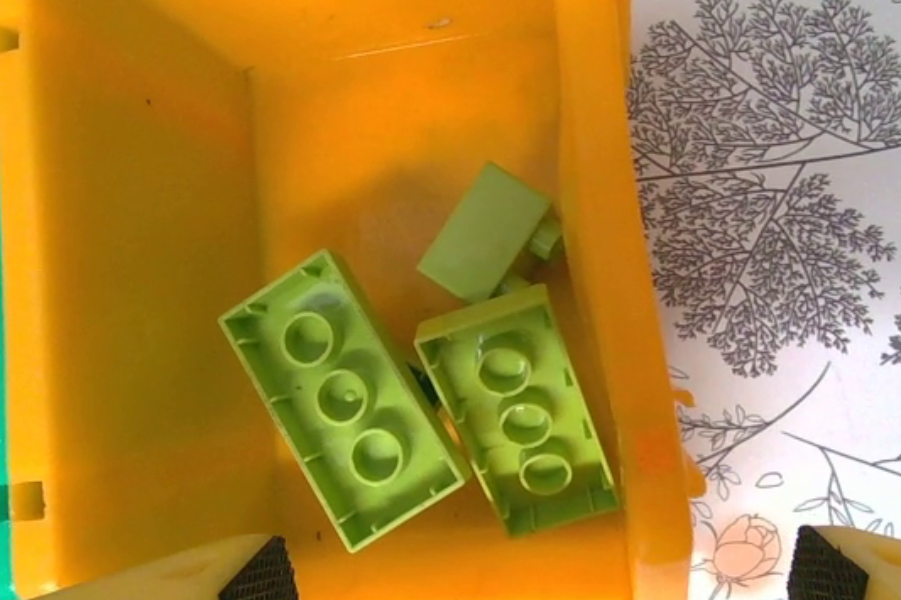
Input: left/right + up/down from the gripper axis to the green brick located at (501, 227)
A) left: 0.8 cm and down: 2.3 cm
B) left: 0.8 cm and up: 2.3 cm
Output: B
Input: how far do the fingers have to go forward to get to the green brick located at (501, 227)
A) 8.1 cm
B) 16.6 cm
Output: A
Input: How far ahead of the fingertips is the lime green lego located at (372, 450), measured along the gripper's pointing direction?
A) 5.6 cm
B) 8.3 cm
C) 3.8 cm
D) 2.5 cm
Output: A
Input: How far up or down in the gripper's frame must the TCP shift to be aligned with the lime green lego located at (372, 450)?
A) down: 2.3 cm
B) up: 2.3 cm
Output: A
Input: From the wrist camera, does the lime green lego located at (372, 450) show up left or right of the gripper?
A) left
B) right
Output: A
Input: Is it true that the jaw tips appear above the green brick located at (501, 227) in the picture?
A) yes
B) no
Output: B
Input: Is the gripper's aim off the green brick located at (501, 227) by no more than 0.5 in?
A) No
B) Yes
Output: A
